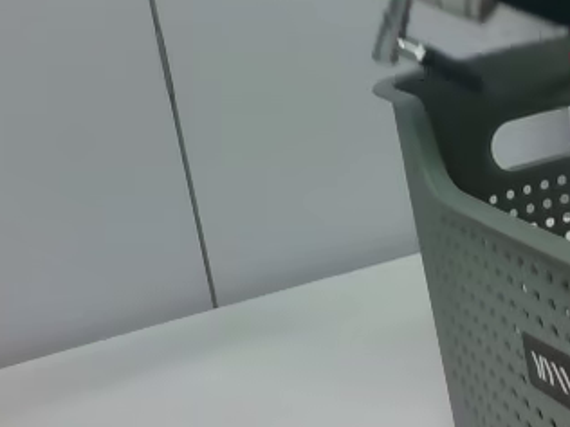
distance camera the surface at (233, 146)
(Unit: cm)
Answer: 84.1 centimeters
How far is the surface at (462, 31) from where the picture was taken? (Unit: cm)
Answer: 87.2 centimeters
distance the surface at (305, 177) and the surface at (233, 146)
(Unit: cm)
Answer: 6.4 centimeters
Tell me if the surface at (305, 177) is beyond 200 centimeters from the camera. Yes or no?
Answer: no
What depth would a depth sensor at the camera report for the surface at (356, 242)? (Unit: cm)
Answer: 88.6 centimeters
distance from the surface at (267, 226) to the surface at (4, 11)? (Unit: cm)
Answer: 26.1 centimeters
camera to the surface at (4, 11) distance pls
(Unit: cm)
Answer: 77.1 centimeters
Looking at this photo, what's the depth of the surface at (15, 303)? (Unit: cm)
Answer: 82.7 centimeters
